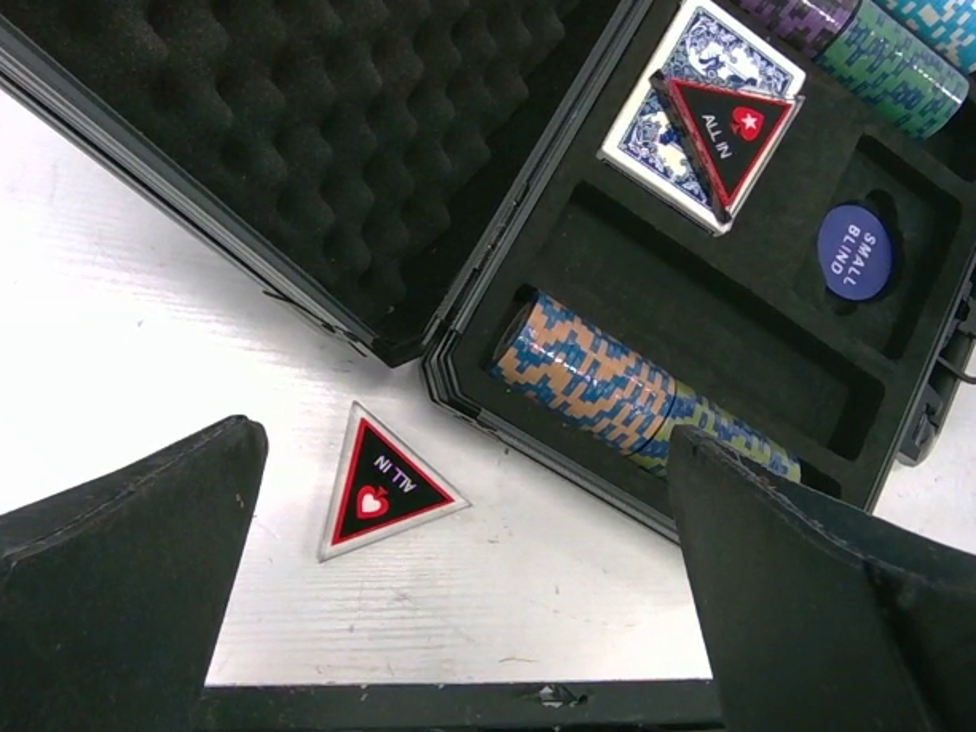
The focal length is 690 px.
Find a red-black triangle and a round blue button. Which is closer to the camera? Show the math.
Red-black triangle: at (723, 120), depth ≈ 29.1 cm
Round blue button: at (857, 251), depth ≈ 34.1 cm
Depths: 29.1 < 34.1
Closer: red-black triangle
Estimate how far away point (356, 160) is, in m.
0.235
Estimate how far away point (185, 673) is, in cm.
11.3
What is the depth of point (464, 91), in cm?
26.4
